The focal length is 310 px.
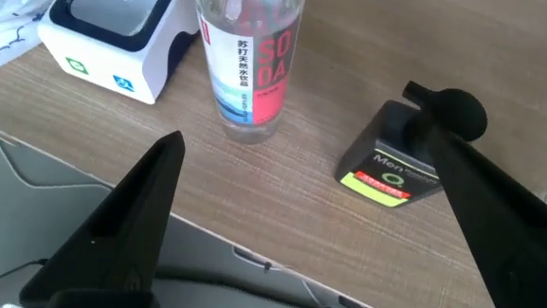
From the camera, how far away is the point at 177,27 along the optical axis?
0.921 feet

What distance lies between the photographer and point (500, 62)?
1.112 ft

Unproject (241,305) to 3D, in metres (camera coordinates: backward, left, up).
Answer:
(-0.920, 0.096, -0.453)

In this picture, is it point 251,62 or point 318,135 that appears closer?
point 251,62

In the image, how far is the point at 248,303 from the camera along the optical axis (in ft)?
3.029

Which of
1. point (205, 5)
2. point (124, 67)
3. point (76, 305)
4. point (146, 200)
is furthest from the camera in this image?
point (124, 67)

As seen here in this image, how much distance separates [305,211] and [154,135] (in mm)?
154

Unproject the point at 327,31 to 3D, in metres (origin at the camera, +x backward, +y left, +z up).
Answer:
(-0.334, -0.059, 0.133)

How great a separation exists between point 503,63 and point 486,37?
0.035m

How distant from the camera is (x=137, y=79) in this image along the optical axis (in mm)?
262

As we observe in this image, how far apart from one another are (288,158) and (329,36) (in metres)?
0.146

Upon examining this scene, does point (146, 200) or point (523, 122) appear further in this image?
point (523, 122)

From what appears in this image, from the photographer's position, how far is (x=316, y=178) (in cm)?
28.6

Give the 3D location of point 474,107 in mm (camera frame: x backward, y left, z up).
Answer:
(-162, -107, 25)

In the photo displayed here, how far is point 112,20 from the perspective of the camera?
257 millimetres

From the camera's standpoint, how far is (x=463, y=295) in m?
0.261

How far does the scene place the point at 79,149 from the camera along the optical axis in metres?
0.278

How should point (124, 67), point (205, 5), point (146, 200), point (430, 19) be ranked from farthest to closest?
point (430, 19)
point (124, 67)
point (205, 5)
point (146, 200)

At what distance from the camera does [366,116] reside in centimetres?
31.0

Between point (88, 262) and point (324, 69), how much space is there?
289mm

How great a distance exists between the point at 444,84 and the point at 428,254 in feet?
0.590

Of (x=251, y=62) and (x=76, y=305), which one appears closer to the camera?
(x=76, y=305)

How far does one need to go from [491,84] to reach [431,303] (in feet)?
0.788
